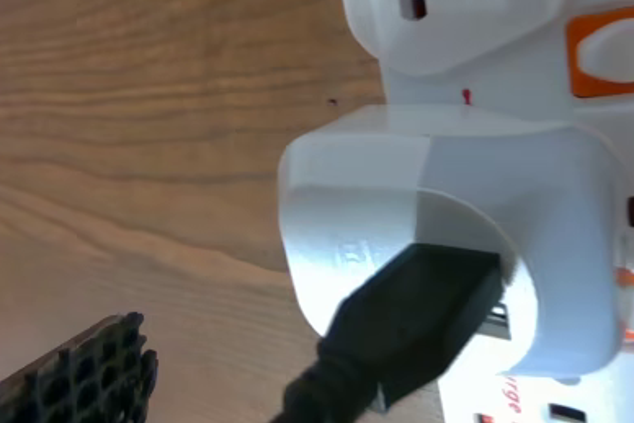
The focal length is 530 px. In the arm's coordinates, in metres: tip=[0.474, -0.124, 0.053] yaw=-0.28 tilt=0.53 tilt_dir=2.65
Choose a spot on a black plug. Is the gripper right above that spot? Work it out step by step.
Black plug: pixel (407, 322)
Where the gripper would land: (501, 211)
Gap right in the picture ≈ 0.013 m, after correcting for the viewing angle (in raw pixels, the point is left of the landing spot)
Gap up in the picture ≈ 0.020 m, after correcting for the viewing angle (in raw pixels, the point is below the landing spot)
Picture right, in the arm's axes = (cos(yaw), sin(yaw)) = (cos(-0.28), sin(-0.28)) = (0.961, -0.276)
Picture up, in the arm's axes = (-sin(yaw), cos(yaw)) = (0.276, 0.961)
Move = gap right · picture right + gap up · picture up = 0.013 · (0.961, -0.276) + 0.020 · (0.276, 0.961) = (0.018, 0.016) m
Goal = tip + move = (0.474, -0.124) + (0.018, 0.016) = (0.492, -0.108) m
Distance to move = √(0.018² + 0.016²) = 0.024 m
Lined up (within 0.02 m)? 0.024 ≥ 0.02, so no
